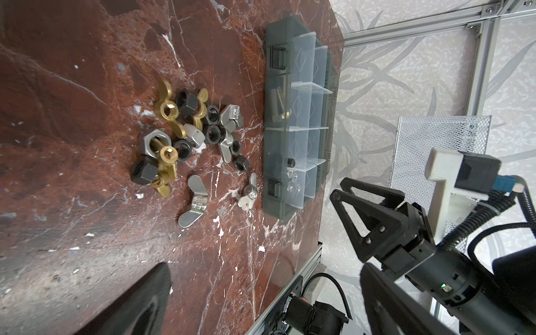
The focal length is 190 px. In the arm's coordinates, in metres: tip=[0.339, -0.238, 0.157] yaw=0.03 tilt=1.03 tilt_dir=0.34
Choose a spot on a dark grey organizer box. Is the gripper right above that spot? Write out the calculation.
Dark grey organizer box: pixel (270, 174)
Where the gripper would land: (133, 208)
Offset right in the image ≈ 0.200 m
Offset up in the image ≈ -0.008 m (measured in the arm's xy plane; from this camera angle, the point appears above the landing spot)
Image right, in the arm's axes = (cos(yaw), sin(yaw)) = (cos(0.03), sin(0.03)) = (1.000, 0.030)
Image up, in the arm's axes = (-sin(yaw), cos(yaw)) = (-0.030, 1.000)
Move = offset right · image right + offset up · image up = 0.200 · (1.000, 0.030) + (-0.008) · (-0.030, 1.000) = (0.200, -0.002) m
Goal = tip + move = (0.339, -0.238) + (0.200, -0.002) = (0.539, -0.240) m
Length of the move = √(0.200² + (-0.002)²) = 0.200 m
Lined up (within 0.02 m)? 0.200 ≥ 0.02, so no
